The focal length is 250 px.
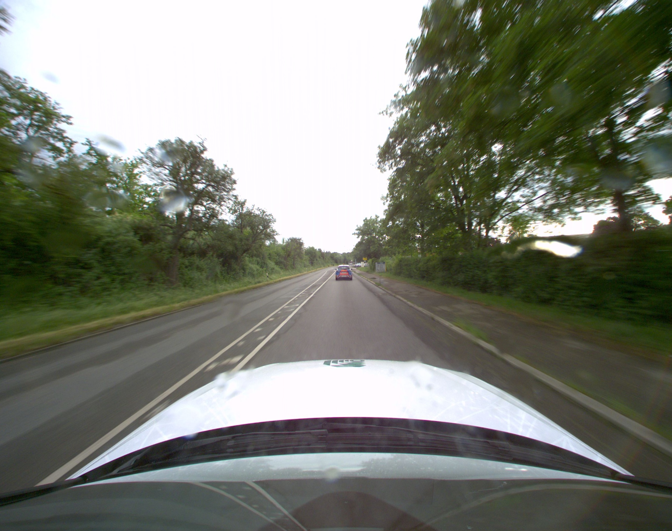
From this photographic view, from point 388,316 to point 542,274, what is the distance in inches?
192

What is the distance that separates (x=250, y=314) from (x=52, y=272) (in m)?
8.52

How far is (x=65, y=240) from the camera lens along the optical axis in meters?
9.23

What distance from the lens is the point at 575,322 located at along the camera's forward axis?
5.45 metres

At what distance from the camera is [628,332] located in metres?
4.59

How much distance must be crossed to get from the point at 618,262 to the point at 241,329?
28.4ft

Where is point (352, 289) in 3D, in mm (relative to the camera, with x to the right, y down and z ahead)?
(722, 1539, 15395)

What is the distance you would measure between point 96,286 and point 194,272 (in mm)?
7513

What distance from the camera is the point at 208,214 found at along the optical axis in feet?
55.4

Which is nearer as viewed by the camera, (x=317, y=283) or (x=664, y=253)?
(x=664, y=253)

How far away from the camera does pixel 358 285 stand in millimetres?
18922

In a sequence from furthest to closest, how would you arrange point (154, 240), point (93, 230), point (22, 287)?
point (154, 240)
point (93, 230)
point (22, 287)

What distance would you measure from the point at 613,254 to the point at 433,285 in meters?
8.77

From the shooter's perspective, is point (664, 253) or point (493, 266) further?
point (493, 266)

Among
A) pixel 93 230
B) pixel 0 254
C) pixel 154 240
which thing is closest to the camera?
pixel 0 254

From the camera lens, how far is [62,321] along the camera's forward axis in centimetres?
743

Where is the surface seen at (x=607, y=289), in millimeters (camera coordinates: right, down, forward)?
(6270, 591, 5901)

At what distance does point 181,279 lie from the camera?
16.9 meters

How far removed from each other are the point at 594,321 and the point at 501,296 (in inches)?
142

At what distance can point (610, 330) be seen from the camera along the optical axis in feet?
15.5

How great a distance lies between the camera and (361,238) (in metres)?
42.0

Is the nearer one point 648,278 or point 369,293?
point 648,278

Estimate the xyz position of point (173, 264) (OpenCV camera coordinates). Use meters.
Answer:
(-10.52, 0.01, 15.79)
